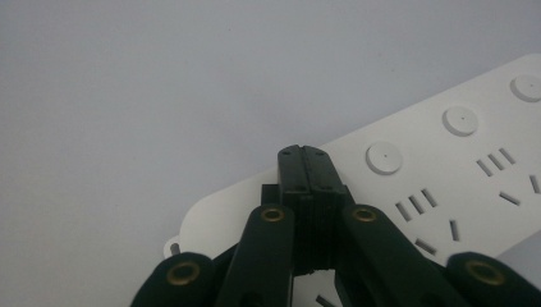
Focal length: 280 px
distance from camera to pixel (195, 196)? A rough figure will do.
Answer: 5 inches
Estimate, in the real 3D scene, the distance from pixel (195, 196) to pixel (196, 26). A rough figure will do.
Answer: 5 inches
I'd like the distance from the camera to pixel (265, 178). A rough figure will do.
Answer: 4 inches
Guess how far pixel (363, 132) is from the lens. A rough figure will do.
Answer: 5 inches
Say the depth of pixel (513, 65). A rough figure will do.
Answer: 5 inches
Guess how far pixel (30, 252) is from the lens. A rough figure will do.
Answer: 5 inches
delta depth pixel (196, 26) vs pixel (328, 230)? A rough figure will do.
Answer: 5 inches
